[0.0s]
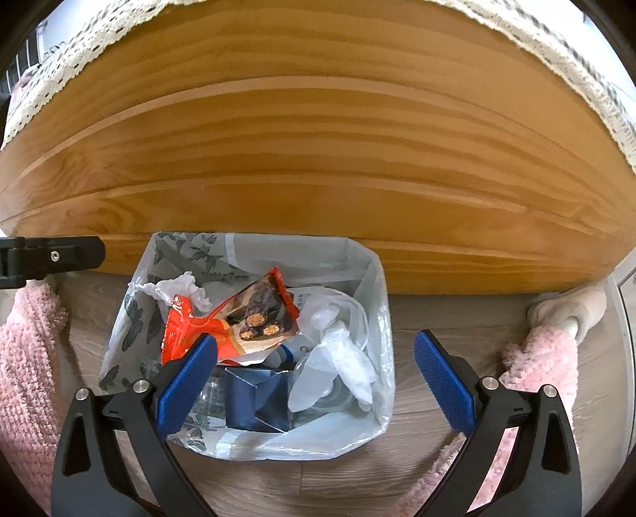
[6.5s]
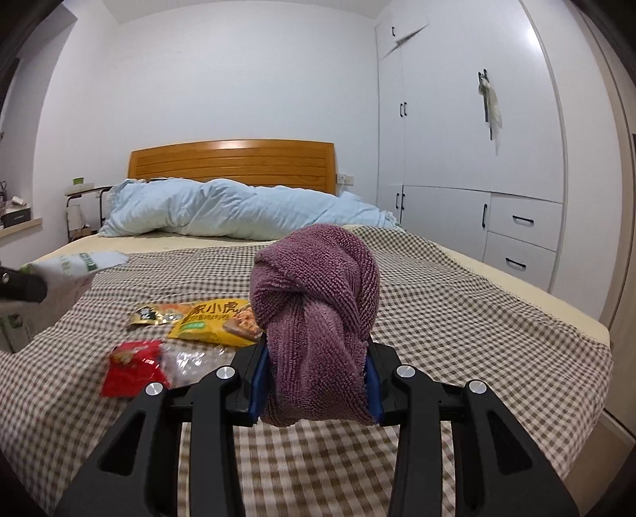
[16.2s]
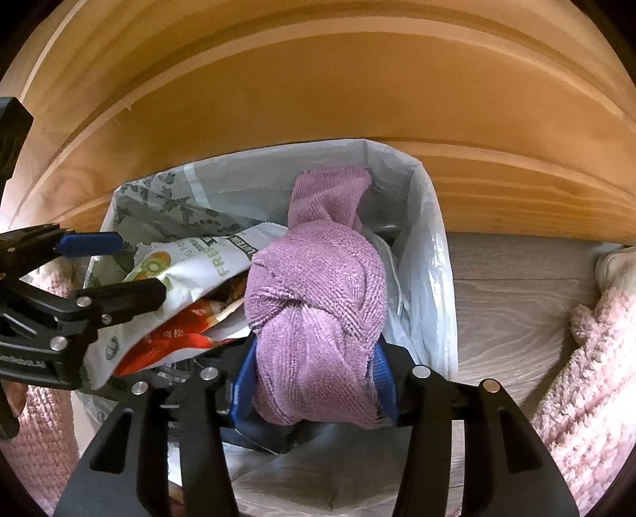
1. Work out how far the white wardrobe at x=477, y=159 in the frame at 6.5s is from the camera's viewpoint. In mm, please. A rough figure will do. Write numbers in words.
One thousand three millimetres.
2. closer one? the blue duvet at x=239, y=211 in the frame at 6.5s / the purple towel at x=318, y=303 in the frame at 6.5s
The purple towel.
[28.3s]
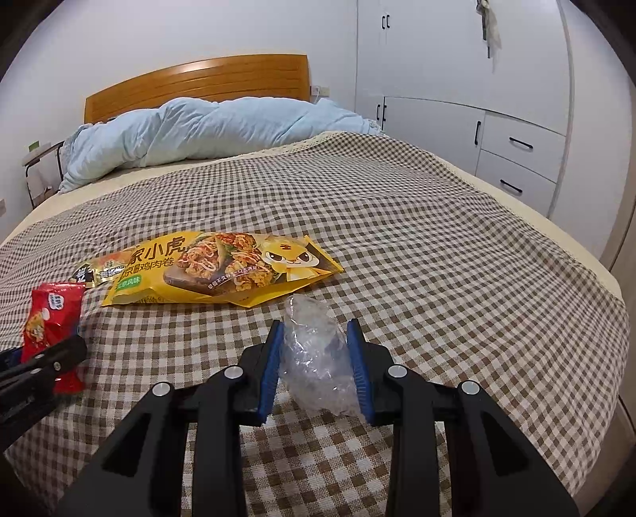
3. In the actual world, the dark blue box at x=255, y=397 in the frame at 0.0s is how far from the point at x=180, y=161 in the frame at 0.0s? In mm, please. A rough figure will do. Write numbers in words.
Two hundred nine millimetres.
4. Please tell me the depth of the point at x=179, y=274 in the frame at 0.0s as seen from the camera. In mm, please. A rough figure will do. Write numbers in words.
Two hundred seventy-two millimetres.
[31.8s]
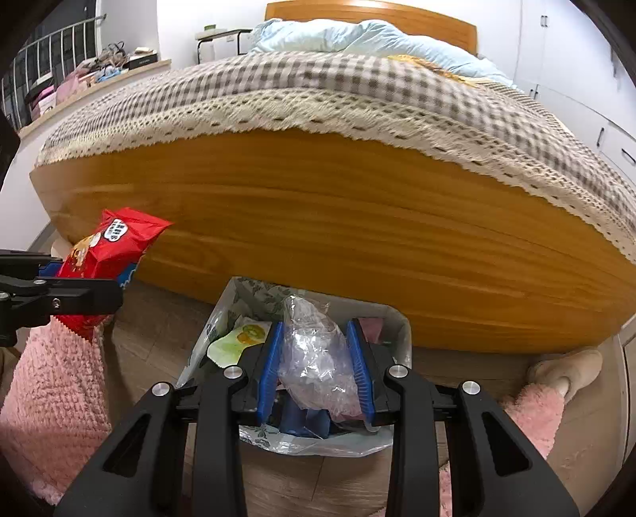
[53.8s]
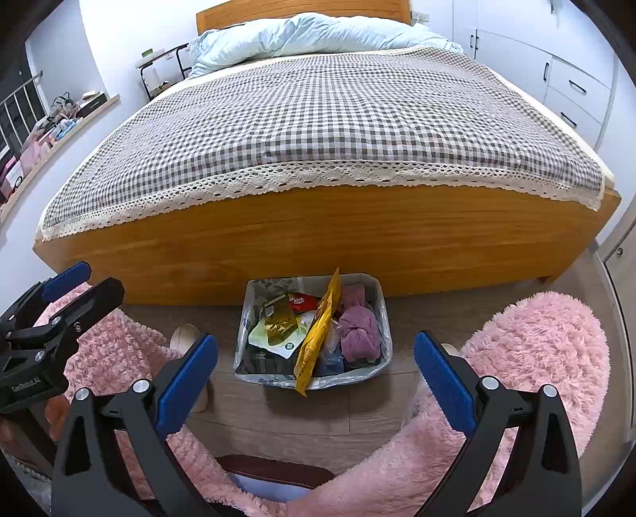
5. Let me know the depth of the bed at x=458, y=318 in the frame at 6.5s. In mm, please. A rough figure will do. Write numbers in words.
Three hundred thirty-seven millimetres.
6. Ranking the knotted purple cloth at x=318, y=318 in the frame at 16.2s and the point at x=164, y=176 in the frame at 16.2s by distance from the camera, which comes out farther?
The point at x=164, y=176 in the frame at 16.2s.
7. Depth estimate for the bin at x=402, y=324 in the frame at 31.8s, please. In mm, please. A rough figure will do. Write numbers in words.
Three hundred thirty-seven millimetres.
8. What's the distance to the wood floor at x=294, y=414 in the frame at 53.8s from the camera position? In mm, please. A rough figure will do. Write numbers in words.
Four hundred eighty-nine millimetres.
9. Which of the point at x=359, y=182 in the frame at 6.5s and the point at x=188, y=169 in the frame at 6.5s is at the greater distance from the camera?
The point at x=359, y=182 in the frame at 6.5s.
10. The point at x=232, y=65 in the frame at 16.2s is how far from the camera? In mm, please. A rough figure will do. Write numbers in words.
Eighty-four millimetres.
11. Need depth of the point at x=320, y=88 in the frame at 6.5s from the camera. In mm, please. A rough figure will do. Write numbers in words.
One thousand seven hundred seventy-six millimetres.
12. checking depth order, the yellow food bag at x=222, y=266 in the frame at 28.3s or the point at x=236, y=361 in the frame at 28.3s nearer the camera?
The point at x=236, y=361 in the frame at 28.3s.
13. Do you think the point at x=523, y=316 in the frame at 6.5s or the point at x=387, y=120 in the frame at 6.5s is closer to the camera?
The point at x=523, y=316 in the frame at 6.5s.
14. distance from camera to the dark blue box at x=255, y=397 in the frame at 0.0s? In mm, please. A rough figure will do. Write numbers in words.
One hundred eighty-eight millimetres.
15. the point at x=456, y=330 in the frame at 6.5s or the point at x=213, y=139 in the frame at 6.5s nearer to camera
The point at x=456, y=330 in the frame at 6.5s.
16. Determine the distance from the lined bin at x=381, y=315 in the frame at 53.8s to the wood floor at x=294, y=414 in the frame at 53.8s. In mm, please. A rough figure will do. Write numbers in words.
Three hundred thirteen millimetres.
